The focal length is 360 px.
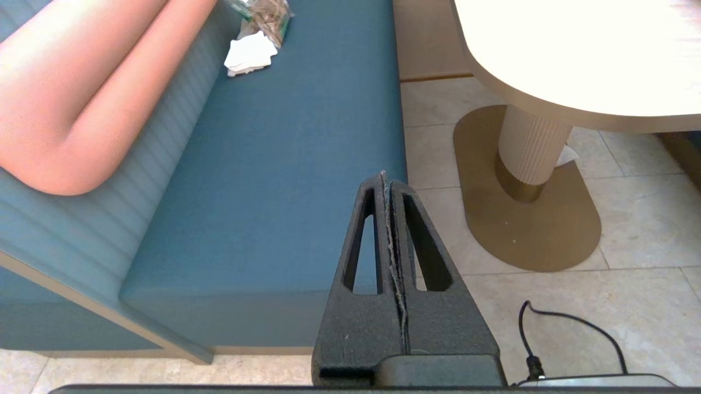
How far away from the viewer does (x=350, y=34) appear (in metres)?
1.096

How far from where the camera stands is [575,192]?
4.101ft

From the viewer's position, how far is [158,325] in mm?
807

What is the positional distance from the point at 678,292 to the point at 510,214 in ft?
1.622

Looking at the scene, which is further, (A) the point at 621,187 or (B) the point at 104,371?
(A) the point at 621,187

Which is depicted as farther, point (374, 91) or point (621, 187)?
point (621, 187)

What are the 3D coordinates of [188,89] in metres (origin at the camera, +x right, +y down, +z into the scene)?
(-0.422, -0.288, 0.918)

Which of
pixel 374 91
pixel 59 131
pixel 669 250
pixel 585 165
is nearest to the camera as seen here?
pixel 59 131

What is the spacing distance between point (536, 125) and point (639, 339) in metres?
0.647

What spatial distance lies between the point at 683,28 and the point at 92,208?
893 mm

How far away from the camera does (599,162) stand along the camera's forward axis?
4.319 ft

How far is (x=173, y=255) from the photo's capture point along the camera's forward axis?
2.311ft

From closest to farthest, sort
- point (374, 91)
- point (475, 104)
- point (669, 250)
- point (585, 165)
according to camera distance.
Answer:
point (374, 91) < point (669, 250) < point (585, 165) < point (475, 104)

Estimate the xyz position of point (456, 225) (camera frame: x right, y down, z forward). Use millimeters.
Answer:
(364, 86, 1245)

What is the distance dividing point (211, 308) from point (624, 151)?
149.9 cm

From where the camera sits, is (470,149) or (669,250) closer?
(669,250)

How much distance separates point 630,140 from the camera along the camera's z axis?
1.349 metres

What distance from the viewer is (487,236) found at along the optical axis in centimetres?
120.0

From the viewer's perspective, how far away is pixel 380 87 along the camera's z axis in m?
0.915

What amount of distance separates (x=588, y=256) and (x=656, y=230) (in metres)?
0.250

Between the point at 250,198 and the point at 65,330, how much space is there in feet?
1.852

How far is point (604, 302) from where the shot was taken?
3.377 ft

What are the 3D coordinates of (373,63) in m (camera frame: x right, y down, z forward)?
(0.060, -0.380, 0.984)
